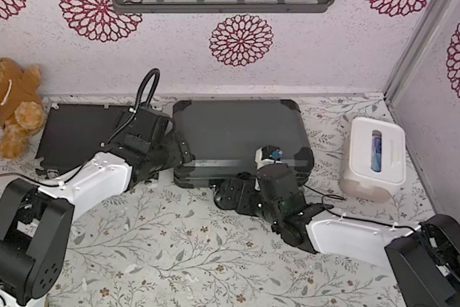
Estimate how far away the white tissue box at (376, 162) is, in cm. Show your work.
Edges: (368, 202), (383, 121)
True size ≈ 20.9 cm
Size in the image = √((383 - 368)² + (202 - 121)²) = 82 px
Focal length ≈ 430 px
Depth = focal length × true size / size in the image = 430 × 20.9 / 82 = 109.6 cm
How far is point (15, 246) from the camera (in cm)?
52.9
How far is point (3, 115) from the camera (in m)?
1.115
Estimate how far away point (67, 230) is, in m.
0.533
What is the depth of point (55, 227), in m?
0.517
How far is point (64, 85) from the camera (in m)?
1.252
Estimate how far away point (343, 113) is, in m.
1.206
